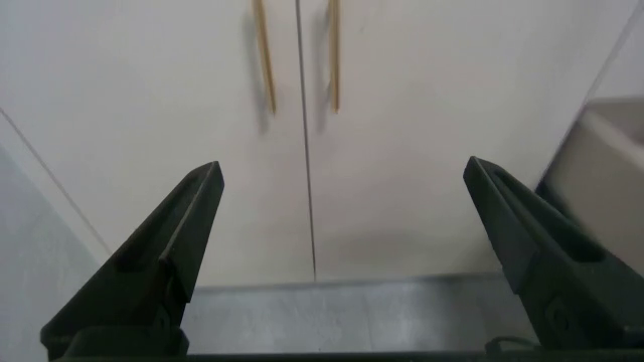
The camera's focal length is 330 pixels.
1. which is deeper the spot at pixel (516, 58) or the cream cupboard doors at pixel (404, 151)
Reply in plain English.
From the camera's viewpoint, the farther of the spot at pixel (516, 58) and the cream cupboard doors at pixel (404, 151) is the cream cupboard doors at pixel (404, 151).
2. What's the z-distance of the spot at pixel (491, 292) from the camera? Reply in plain English.
The spot at pixel (491, 292) has a depth from the camera of 75.1 cm.
3. Quick one: depth of the spot at pixel (236, 199)? Reply in plain English.
In this image, the depth of the spot at pixel (236, 199) is roughly 49.5 cm.
4. How much distance separates the camera from the spot at pixel (267, 175)? Reply in plain English.
From the viewpoint of this photo, the spot at pixel (267, 175) is 46.5 cm away.
5. Give the depth of the spot at pixel (332, 231) relative to the camera. Reply in plain English.
The estimated depth of the spot at pixel (332, 231) from the camera is 55.5 cm.
